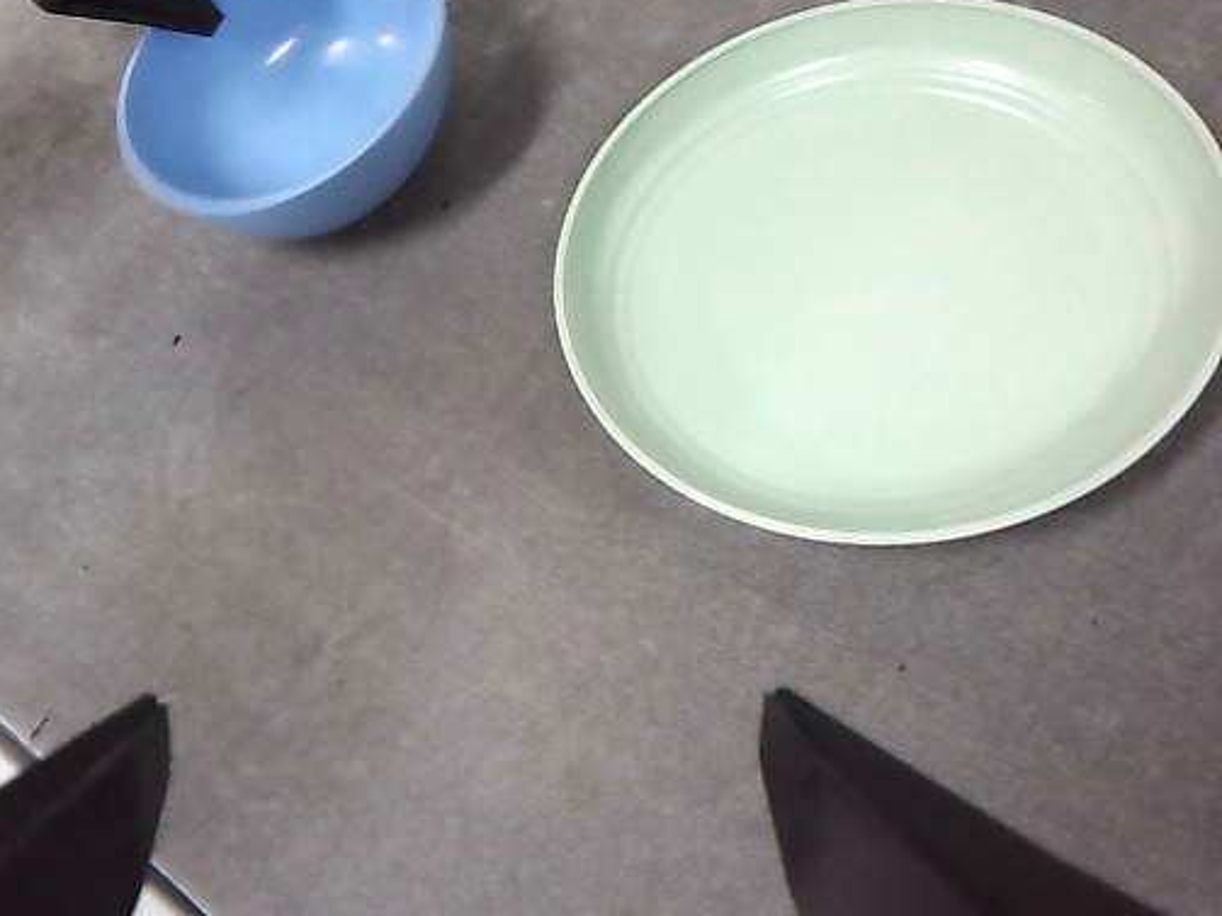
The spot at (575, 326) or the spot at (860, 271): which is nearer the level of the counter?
The spot at (860, 271) is lower.
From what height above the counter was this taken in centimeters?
It's 32.9 centimetres up.
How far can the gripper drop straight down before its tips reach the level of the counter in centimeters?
The tips are 21.0 centimetres up.
